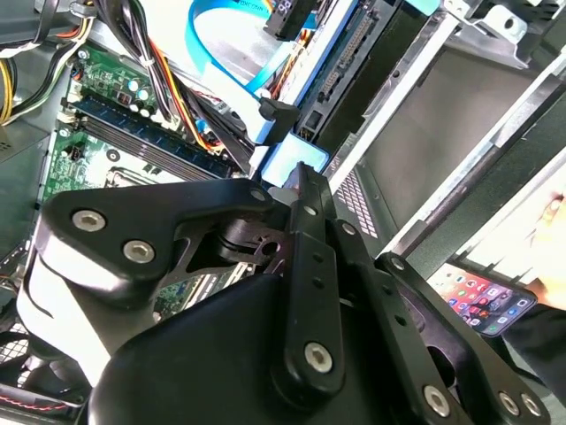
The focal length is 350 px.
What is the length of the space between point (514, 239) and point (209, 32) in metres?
0.369

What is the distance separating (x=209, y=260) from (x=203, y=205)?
21 millimetres

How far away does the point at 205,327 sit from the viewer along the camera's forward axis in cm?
6.7

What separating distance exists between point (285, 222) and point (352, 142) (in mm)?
67

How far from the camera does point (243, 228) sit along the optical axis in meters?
0.109

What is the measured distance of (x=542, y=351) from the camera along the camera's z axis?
17.45 inches

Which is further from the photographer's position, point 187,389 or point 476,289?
point 476,289

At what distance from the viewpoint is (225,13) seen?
0.269m

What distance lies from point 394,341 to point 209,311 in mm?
41

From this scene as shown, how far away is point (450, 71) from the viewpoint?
23.6cm

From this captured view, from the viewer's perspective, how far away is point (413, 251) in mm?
168

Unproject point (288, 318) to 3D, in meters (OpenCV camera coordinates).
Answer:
(0.001, 0.021, 0.069)

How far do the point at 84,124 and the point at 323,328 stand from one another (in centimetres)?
29.9

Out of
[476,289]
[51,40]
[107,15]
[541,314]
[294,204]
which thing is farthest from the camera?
[541,314]

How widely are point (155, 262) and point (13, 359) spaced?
0.315 metres

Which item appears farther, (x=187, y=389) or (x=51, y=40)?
(x=51, y=40)

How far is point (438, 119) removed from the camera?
0.227m

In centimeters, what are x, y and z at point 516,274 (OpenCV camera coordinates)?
(27.1, 7.4, 40.1)

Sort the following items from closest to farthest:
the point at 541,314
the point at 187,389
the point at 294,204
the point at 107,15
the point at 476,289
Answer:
1. the point at 187,389
2. the point at 294,204
3. the point at 107,15
4. the point at 476,289
5. the point at 541,314

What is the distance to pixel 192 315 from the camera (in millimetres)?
69

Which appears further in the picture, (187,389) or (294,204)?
(294,204)

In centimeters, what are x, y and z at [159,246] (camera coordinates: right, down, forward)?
(-2.6, 0.8, 7.5)

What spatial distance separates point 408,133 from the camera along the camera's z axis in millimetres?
261
